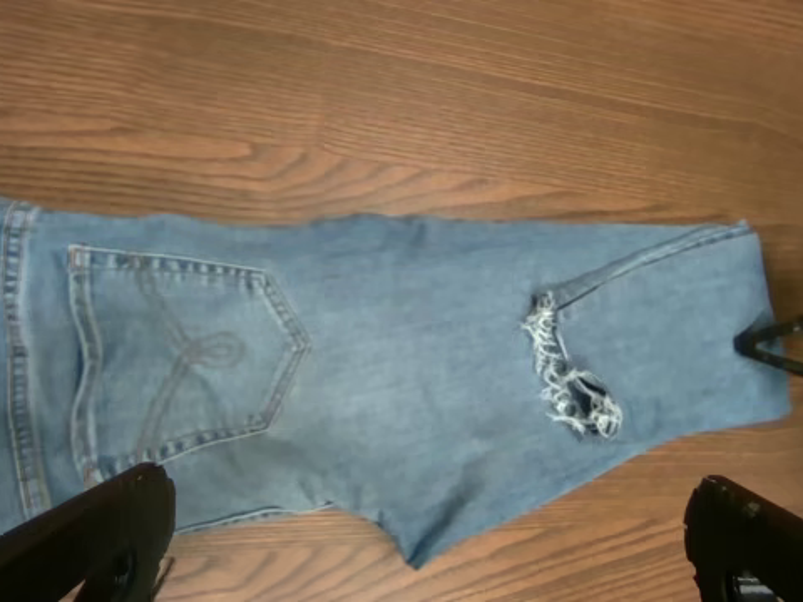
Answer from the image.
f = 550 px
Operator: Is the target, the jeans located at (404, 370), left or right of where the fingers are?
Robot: Left!
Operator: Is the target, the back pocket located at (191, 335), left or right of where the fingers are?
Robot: Left!
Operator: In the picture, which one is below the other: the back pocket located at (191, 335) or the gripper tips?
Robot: In the picture, the gripper tips are below the back pocket located at (191, 335).
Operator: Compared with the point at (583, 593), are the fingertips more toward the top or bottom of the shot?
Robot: The fingertips are closer to the top edge than the point at (583, 593).
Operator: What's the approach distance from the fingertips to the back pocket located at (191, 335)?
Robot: 24.7 cm in the pointing direction.
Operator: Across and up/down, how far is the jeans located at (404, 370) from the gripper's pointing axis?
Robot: Aligning the claw with the jeans located at (404, 370) in the tool frame takes 2.2 cm to the left and 15.5 cm down.
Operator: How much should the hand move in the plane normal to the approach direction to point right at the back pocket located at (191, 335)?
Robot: Go 16.3 cm to the left and 10.9 cm down.
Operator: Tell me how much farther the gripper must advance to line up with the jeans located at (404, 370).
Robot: Approx. 27.6 cm.
